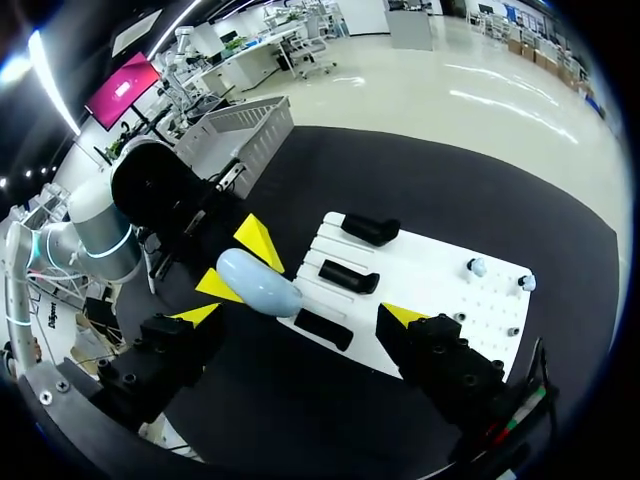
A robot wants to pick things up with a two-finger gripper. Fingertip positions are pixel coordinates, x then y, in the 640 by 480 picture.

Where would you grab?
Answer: [[452, 284], [488, 264]]

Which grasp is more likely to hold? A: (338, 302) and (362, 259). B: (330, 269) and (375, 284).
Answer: A

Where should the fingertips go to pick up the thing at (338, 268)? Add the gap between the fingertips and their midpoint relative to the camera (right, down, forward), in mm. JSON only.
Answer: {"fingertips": [[343, 298], [358, 263]], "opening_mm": 42, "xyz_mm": [46, 52, 224]}

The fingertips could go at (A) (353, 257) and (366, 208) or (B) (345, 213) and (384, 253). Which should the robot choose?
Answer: A

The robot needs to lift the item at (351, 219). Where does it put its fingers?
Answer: [[364, 251], [377, 217]]

